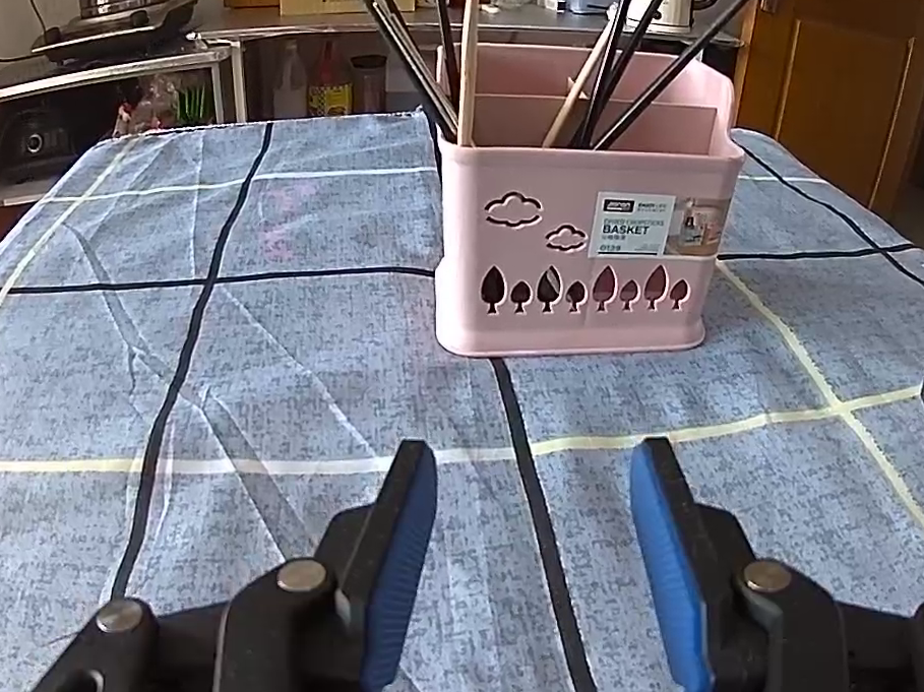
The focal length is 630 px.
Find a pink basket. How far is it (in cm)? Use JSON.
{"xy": [564, 250], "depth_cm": 29.6}
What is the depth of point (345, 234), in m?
0.401
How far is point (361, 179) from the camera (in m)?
0.485
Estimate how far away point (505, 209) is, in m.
0.281
